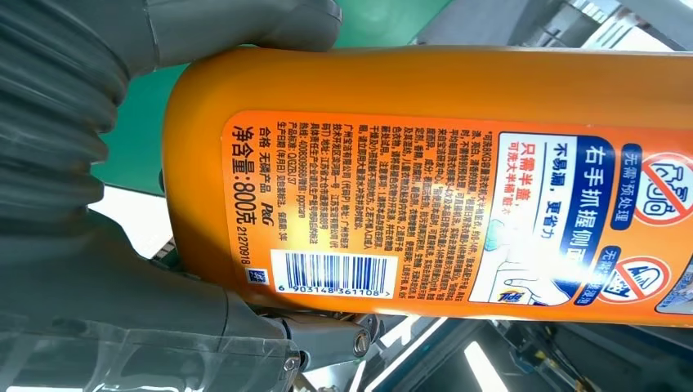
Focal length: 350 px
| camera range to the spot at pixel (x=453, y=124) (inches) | 3 |
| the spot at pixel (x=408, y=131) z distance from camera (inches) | 3 |
